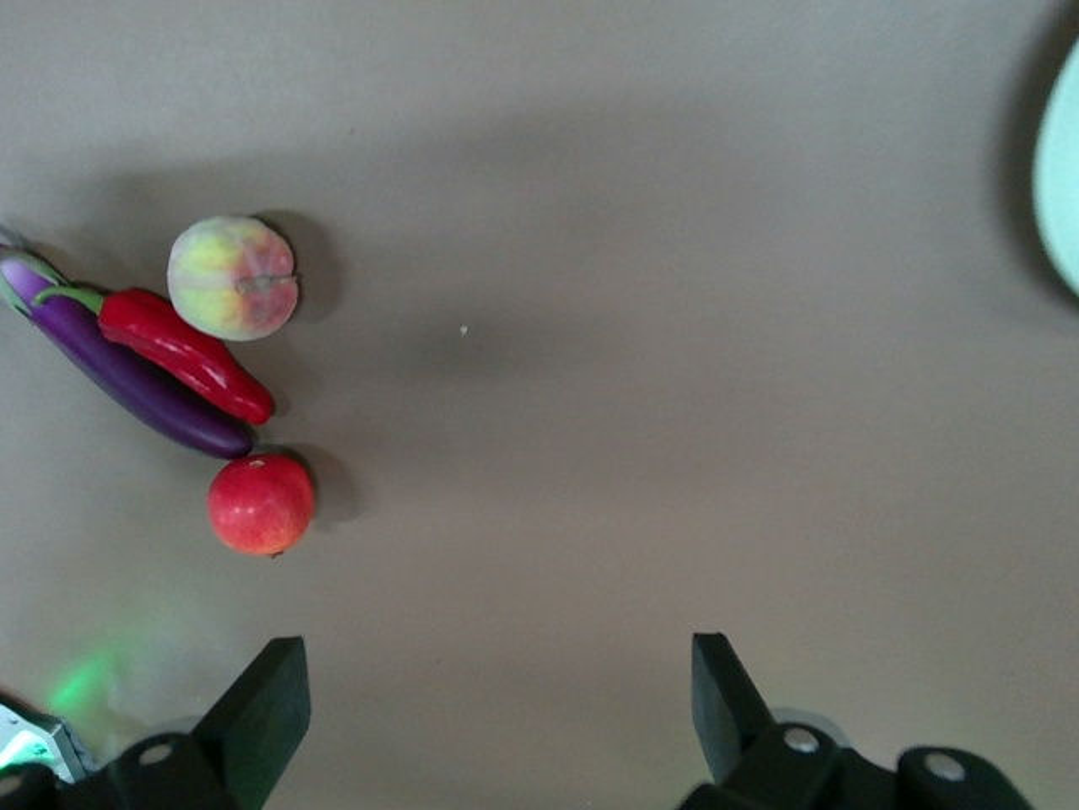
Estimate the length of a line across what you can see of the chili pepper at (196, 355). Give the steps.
Actual span ≈ 15.6 cm
Edge pixels: (76, 286), (272, 399)
Apparent span = √((272 − 76)² + (399 − 286)²) = 226 px
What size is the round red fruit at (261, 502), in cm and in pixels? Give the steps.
Actual span ≈ 7.7 cm
Edge pixels: (261, 454), (261, 554)
Apparent span = 554 − 454 = 100 px
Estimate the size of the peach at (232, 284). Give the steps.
Actual span ≈ 7.6 cm
Edge pixels: (232, 216), (232, 340)
Apparent span = 340 − 216 = 124 px
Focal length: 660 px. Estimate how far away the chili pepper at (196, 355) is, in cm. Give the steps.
Depth = focal length × actual span / apparent span = 660 × 15.6 / 226 = 45.6 cm
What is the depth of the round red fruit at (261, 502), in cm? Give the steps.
Depth = focal length × actual span / apparent span = 660 × 7.7 / 100 = 50.8 cm
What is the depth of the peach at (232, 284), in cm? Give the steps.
Depth = focal length × actual span / apparent span = 660 × 7.6 / 124 = 40.5 cm
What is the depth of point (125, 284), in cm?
48.4
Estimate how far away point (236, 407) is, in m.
0.482
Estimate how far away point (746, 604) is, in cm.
50.3
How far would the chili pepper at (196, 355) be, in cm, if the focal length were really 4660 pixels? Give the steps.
Depth = focal length × actual span / apparent span = 4660 × 15.6 / 226 = 321.7 cm
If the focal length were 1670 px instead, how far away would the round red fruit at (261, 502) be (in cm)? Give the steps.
Depth = focal length × actual span / apparent span = 1670 × 7.7 / 100 = 128.6 cm
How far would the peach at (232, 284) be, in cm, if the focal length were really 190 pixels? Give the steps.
Depth = focal length × actual span / apparent span = 190 × 7.6 / 124 = 11.6 cm
